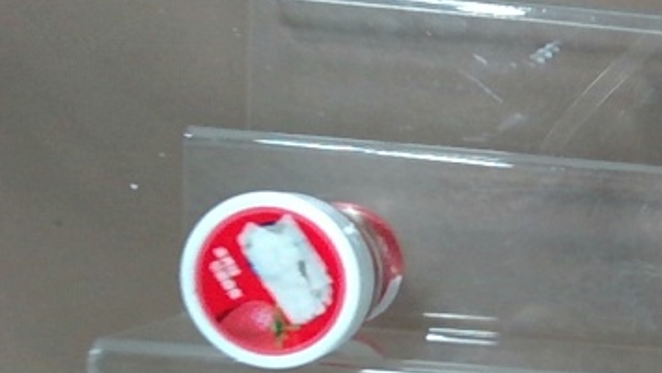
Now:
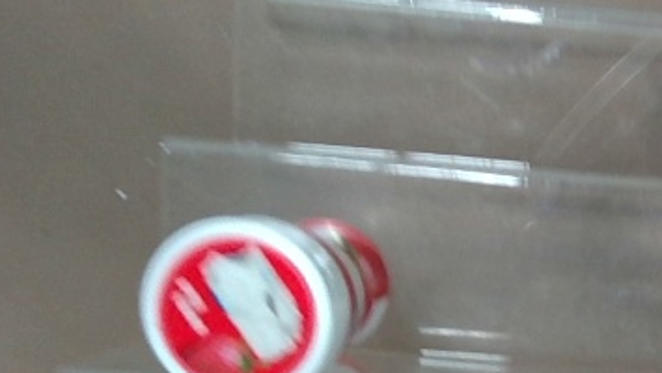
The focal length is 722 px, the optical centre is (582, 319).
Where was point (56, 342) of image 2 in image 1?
[69, 330]
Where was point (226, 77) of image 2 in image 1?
[238, 72]
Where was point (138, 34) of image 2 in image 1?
[153, 31]
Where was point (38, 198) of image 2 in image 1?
[52, 190]
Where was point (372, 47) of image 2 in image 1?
[379, 44]
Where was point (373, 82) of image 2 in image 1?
[381, 78]
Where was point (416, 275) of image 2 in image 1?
[422, 262]
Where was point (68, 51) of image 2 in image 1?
[83, 47]
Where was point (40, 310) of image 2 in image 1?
[53, 299]
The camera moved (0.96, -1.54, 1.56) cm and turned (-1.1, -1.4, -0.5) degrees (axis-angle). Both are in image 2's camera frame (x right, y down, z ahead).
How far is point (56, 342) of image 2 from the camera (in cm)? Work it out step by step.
Same point in image 1: (69, 330)
Lens distortion: too large to triangulate
Depth by eye: about 37.3 cm
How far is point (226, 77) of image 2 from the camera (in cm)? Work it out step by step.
Same point in image 1: (238, 72)
Lens distortion: small
With the camera's turn undone = (238, 72) rotated by (1.1, 1.4, 0.5) degrees = (259, 56)
Parallax in x = 259 - 226 = 33 px
Pixels from centre = 259 - 582 = -323 px
Depth = (focal length * move right - pixels from centre * move ahead) / parallax = (722 * 0.96 - (-323) * 1.56) / 33 = (693.12 - (-503.88)) / 33 = 1197 / 33 = 36.3 cm
